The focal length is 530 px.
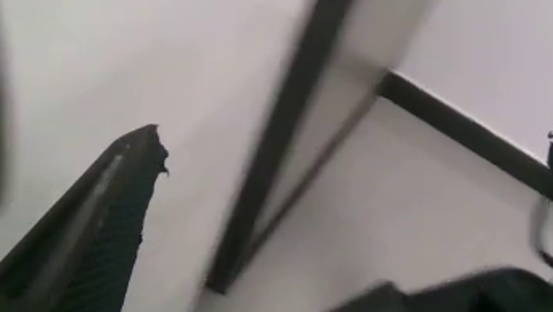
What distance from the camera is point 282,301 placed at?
0.994 m

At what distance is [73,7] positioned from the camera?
211mm

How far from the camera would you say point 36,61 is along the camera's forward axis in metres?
0.204

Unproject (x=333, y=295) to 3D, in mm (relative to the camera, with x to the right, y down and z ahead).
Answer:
(116, 284, 1063)

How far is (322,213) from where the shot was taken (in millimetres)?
1122

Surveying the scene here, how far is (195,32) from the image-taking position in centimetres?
32.0

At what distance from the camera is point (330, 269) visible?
1.072 metres

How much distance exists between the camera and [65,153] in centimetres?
24.5

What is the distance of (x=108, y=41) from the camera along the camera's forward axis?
0.793 feet

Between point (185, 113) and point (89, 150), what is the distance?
10.2 cm

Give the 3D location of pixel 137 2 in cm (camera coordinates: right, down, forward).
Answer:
(-6.5, -7.2, 25.2)

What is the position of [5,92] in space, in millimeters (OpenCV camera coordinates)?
(-95, -22, 191)

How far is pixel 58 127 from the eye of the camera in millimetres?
232
